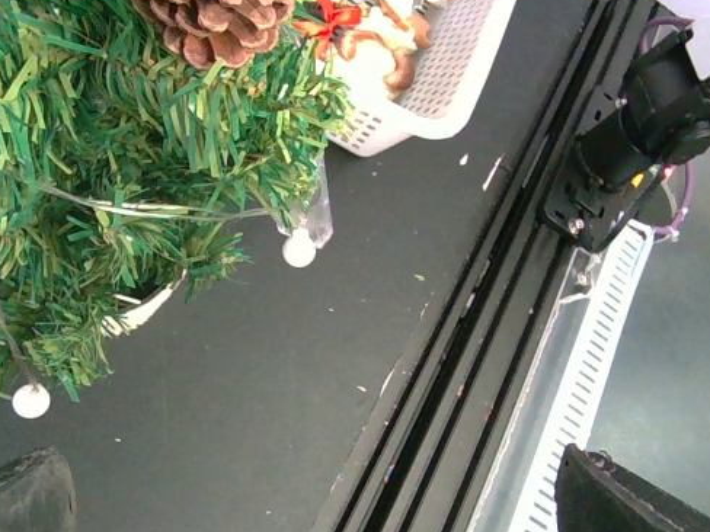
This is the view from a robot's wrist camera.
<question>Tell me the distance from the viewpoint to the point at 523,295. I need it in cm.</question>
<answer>Roughly 50.4cm from the viewpoint.</answer>
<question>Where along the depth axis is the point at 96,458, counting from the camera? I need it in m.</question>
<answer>Approximately 0.334m.</answer>
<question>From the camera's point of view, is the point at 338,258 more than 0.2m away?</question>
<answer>Yes.</answer>
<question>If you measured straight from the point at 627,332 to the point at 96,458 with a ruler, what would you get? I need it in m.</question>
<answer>About 0.453m.</answer>
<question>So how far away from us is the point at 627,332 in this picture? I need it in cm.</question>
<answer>53.1cm or so.</answer>
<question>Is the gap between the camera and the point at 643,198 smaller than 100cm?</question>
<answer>Yes.</answer>
